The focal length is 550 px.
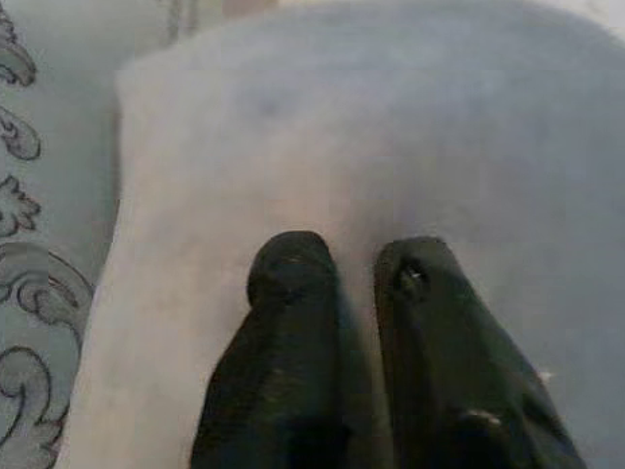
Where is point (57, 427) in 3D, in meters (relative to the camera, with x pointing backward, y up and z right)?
(-0.150, -0.052, -0.068)

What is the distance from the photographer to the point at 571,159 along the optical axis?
0.122 metres

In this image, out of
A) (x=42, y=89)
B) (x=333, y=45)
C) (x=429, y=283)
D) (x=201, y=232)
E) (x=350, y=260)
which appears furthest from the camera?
(x=42, y=89)

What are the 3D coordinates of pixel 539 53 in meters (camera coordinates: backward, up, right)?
(-0.149, 0.049, 0.061)

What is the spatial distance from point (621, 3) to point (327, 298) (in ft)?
1.227

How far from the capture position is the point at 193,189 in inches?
5.44

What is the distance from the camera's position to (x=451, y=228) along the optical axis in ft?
0.351

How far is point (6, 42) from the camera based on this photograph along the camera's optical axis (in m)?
0.239

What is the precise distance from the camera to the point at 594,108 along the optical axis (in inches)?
5.30

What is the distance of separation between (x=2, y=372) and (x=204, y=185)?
0.255ft

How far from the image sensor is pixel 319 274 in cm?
8.5

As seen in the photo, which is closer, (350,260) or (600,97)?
(350,260)

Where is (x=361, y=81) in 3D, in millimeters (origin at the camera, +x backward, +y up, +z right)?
(-135, 37, 12)

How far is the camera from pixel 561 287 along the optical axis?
0.101 metres

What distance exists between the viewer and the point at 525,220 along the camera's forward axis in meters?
0.110

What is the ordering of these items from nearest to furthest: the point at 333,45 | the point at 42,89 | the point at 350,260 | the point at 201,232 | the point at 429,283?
the point at 429,283
the point at 350,260
the point at 201,232
the point at 333,45
the point at 42,89

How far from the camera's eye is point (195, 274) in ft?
0.382

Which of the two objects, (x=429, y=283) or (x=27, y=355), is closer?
(x=429, y=283)

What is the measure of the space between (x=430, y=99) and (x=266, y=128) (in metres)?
0.039

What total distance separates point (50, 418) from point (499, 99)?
142 mm

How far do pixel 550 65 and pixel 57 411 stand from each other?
0.162 metres

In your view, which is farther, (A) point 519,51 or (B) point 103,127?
(B) point 103,127

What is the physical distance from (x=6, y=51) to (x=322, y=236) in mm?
202
